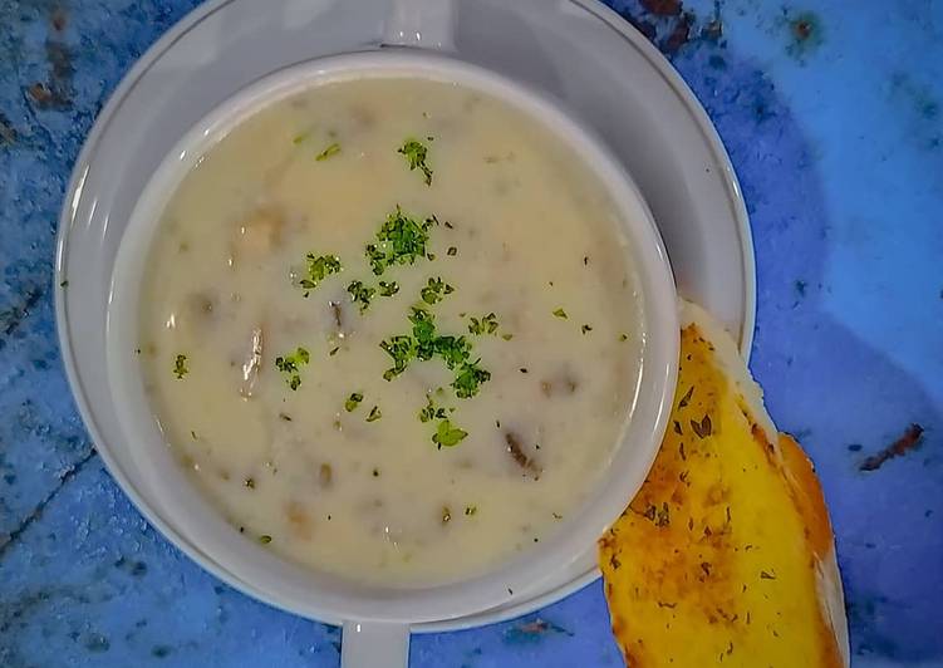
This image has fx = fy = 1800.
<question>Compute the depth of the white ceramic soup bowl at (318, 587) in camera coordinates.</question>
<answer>37 cm</answer>
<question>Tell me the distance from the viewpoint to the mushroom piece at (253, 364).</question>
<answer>36 cm</answer>
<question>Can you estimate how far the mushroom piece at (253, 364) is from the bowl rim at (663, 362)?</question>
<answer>8 cm</answer>
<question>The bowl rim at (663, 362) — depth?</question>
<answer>36 cm</answer>
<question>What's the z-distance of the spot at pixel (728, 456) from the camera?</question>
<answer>40 cm</answer>
